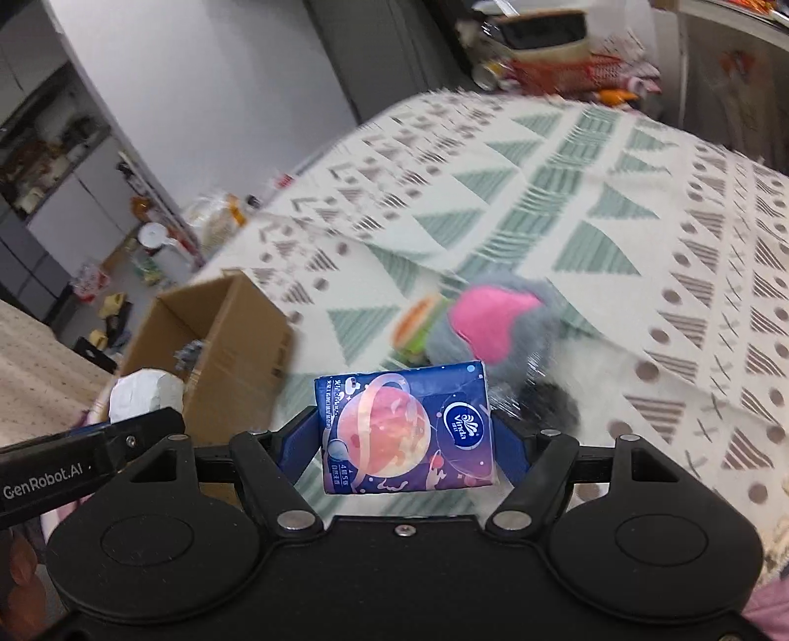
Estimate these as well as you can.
Would a 10 cm slot accommodate the blue tissue pack widthwise?
(1) Yes
(2) No
Answer: 1
How far from the blue tissue pack at (x=407, y=430) is the cardboard box at (x=234, y=383)?
(1) 40.9 cm
(2) 9.9 cm
(3) 20.1 cm
Answer: 3
From this vantage point, how far off is the patterned cloth at (x=656, y=232)?
(1) 28.2 cm
(2) 13.3 cm
(3) 6.3 cm
Answer: 1
